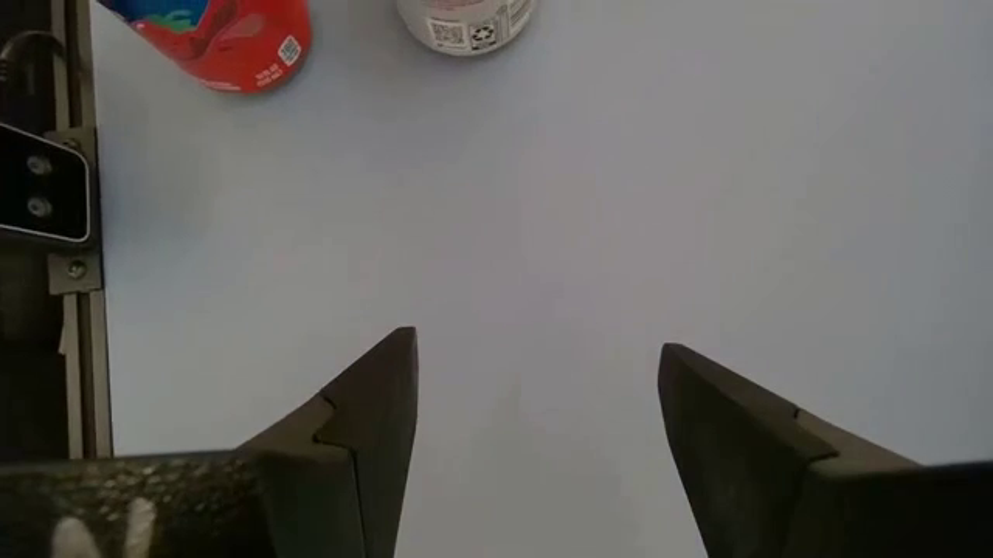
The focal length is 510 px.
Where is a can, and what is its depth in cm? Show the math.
Pixel: (463, 28)
Edges: (408, 27), (522, 27)
Size in pixels = 522 − 408 = 114 px
Actual size ≈ 5.1 cm
Distance from the camera = focal length × actual size / size in pixels = 510 × 5.1 / 114 = 22.8 cm
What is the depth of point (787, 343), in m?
0.232
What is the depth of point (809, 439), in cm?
6.9
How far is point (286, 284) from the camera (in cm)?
24.5
